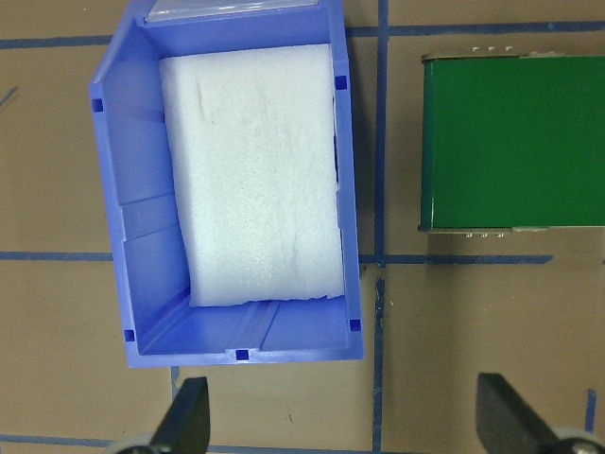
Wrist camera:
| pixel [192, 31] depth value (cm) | 40.8 |
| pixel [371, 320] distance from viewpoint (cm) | 49.6 |
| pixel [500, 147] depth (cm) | 39.1 |
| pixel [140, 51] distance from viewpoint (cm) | 40.3 |
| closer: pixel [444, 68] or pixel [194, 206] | pixel [444, 68] |
